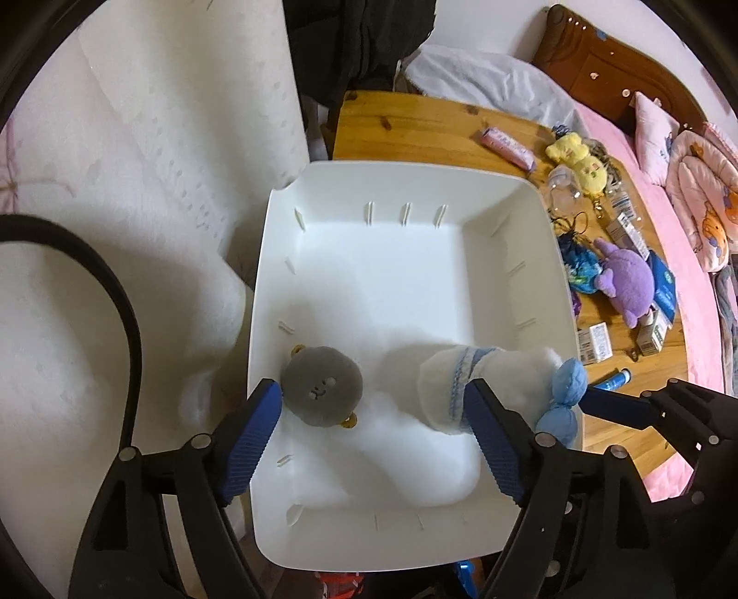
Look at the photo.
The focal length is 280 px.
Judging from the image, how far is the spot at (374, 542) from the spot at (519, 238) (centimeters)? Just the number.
30.4

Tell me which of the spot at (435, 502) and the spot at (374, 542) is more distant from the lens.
spot at (435, 502)

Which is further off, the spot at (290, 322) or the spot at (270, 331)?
spot at (290, 322)

